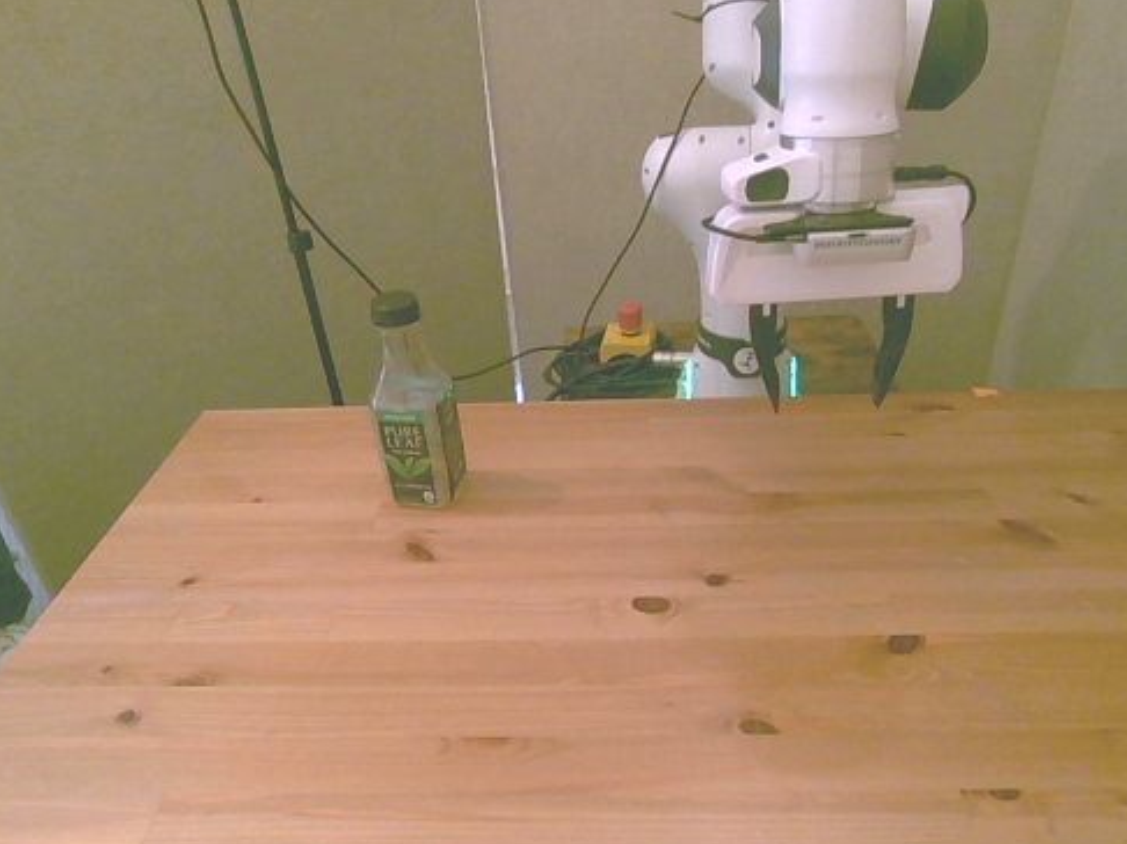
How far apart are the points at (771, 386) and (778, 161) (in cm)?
17.9
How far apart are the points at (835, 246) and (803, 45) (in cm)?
14.7
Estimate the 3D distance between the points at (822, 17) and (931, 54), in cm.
12.9
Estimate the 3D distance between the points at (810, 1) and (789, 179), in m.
0.115
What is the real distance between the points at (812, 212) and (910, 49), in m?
0.143
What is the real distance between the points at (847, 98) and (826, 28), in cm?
4.7
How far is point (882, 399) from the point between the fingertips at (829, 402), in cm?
4.3
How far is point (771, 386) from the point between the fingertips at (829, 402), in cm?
5.7
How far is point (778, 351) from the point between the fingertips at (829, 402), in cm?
7.1
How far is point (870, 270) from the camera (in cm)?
71.0
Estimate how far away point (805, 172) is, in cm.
65.8
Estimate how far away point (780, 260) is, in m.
0.707
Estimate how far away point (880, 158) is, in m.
0.653
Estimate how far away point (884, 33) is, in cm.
61.5
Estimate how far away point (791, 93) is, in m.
0.657
